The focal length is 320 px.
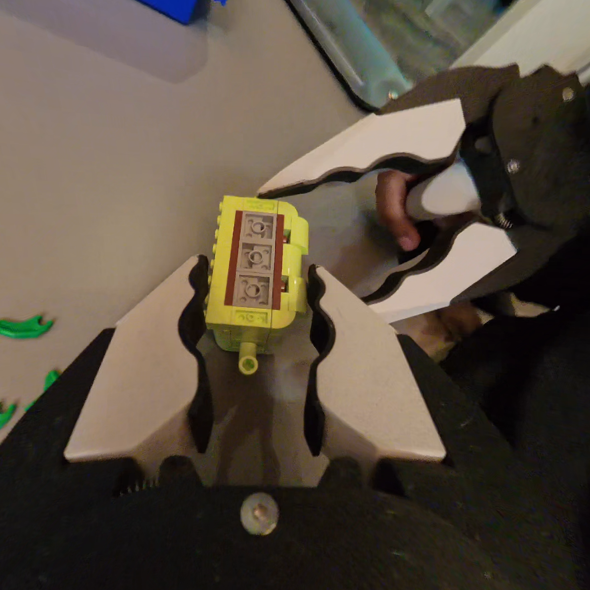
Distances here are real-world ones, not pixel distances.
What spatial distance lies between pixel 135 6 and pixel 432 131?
21.6cm

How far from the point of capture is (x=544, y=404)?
24.1 centimetres

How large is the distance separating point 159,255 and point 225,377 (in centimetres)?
7.1

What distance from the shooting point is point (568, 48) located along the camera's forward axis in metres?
2.319

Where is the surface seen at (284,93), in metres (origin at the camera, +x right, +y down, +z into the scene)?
(-0.011, -0.169, 0.269)

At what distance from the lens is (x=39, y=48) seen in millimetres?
159

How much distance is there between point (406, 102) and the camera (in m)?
0.151

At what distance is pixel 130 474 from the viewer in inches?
2.25

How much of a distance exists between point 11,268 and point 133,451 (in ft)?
0.370

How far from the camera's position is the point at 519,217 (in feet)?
0.557

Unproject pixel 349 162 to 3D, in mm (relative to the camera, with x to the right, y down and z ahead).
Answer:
(24, -60, 148)

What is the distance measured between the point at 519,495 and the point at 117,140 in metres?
0.211

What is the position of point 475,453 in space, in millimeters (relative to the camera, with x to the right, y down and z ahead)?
(34, 31, 66)

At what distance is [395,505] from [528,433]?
223 millimetres

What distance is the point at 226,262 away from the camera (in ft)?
0.438

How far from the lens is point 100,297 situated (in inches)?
5.38

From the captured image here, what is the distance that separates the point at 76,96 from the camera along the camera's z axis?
0.162 metres

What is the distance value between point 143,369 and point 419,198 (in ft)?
0.578
